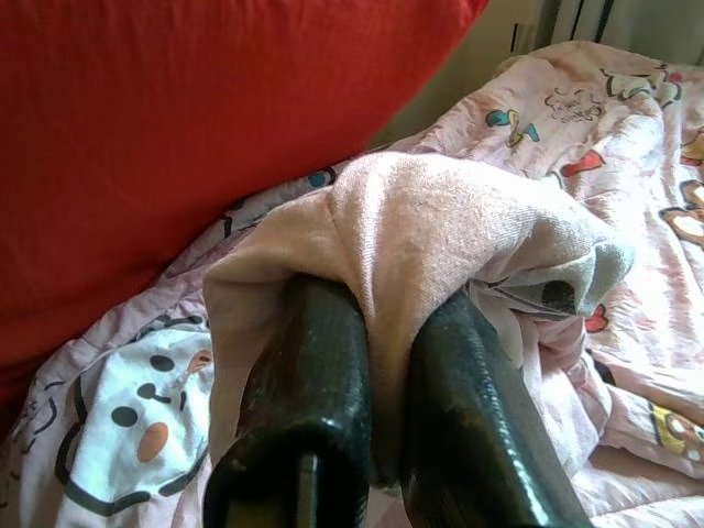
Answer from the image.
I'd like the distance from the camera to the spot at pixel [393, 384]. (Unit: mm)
63 millimetres
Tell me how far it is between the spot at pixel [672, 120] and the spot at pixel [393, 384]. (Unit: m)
0.96 metres
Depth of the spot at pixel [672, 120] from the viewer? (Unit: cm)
78 centimetres
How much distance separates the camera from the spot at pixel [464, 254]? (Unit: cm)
7 centimetres
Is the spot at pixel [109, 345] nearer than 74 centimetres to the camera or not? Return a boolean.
true
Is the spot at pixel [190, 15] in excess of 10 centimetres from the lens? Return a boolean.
true
